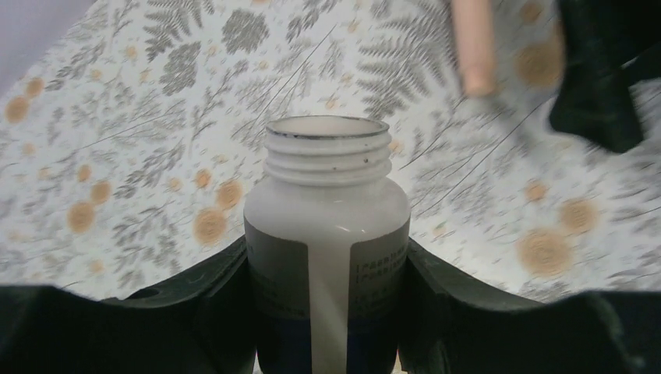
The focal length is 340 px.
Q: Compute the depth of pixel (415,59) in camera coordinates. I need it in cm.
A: approx. 33.7 cm
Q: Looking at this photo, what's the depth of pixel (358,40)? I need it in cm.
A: approx. 35.6 cm
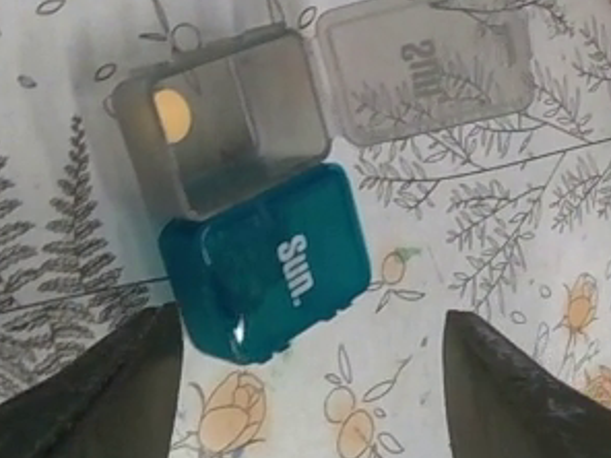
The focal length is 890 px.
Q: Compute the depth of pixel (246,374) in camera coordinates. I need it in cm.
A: approx. 19.3 cm
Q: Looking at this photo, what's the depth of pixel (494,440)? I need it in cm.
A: approx. 9.9 cm
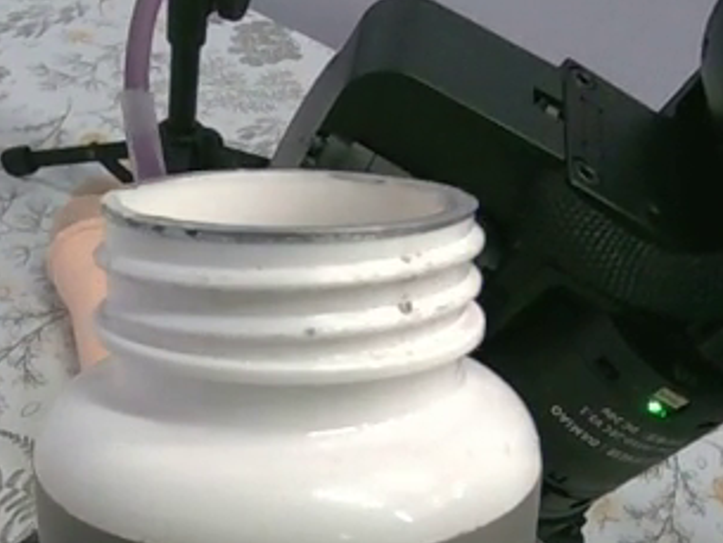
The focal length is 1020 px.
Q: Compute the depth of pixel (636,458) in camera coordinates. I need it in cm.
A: approx. 23.8 cm
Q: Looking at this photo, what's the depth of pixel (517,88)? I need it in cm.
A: approx. 21.3 cm
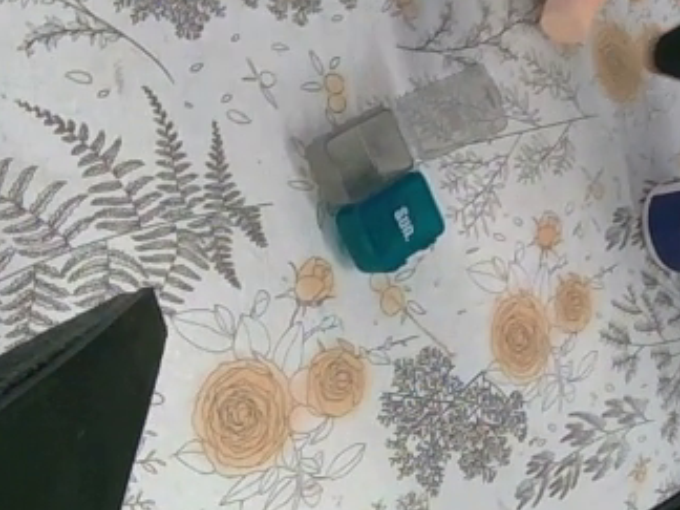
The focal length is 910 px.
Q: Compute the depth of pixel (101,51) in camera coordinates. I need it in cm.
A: approx. 31.0 cm
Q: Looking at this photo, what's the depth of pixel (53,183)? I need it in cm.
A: approx. 29.7 cm
